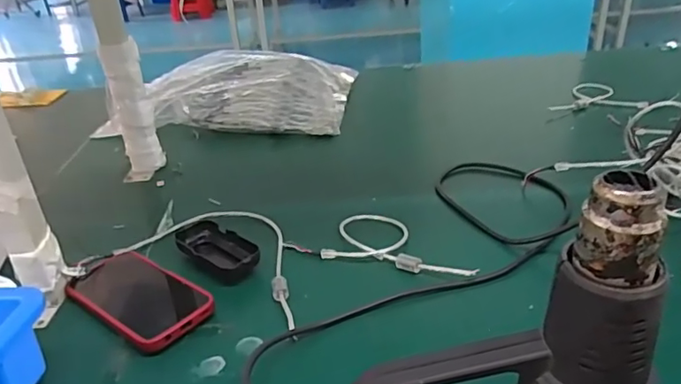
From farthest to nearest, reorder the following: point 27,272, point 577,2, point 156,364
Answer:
point 577,2 → point 27,272 → point 156,364

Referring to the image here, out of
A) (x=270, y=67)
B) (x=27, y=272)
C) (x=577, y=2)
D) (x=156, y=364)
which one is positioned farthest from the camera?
(x=577, y=2)

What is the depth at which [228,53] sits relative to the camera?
1.163 metres

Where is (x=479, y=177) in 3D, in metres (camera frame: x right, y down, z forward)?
(0.189, -0.020, 0.736)

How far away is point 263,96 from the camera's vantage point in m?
0.961

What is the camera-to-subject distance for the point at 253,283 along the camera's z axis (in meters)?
0.577

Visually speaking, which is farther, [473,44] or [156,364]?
[473,44]

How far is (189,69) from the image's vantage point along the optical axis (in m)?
1.164

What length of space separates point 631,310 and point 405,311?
277mm

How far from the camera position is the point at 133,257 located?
618mm

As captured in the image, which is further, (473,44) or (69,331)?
(473,44)

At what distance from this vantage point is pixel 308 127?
896mm

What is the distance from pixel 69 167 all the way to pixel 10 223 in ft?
1.217

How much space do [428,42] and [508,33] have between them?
1.323ft

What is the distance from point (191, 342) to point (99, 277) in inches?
6.91

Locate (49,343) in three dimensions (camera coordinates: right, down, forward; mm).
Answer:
(-278, 145, 516)

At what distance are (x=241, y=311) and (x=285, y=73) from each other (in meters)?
0.590

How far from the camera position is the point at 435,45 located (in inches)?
81.13

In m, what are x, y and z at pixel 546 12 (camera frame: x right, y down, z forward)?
(0.678, -0.591, 1.784)

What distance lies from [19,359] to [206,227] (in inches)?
10.22

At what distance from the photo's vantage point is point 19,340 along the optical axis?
422 mm

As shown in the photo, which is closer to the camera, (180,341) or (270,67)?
(180,341)

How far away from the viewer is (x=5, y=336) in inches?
15.85
